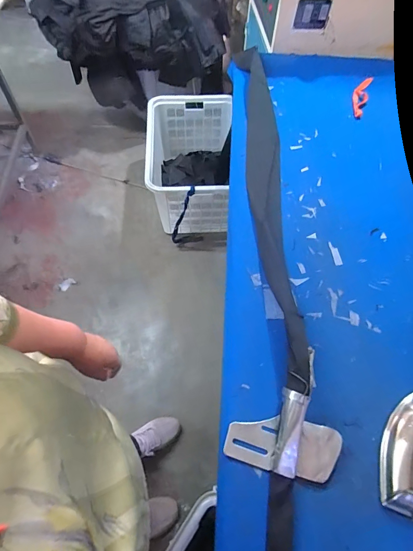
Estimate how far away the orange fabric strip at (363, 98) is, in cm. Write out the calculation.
Edges: (367, 78), (357, 119)
True span ~ 12.9 cm
Span in pixels = sqrt((367 - 357)**2 + (119 - 78)**2) = 42 px
Focal length ~ 330 px
Distance = focal length * true span / span in pixels = 330 * 12.9 / 42 = 101.4 cm
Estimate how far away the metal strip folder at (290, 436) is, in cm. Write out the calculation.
Edges: (230, 424), (337, 462)
True span ~ 17.1 cm
Span in pixels = sqrt((337 - 230)**2 + (462 - 424)**2) = 114 px
Distance = focal length * true span / span in pixels = 330 * 17.1 / 114 = 49.5 cm
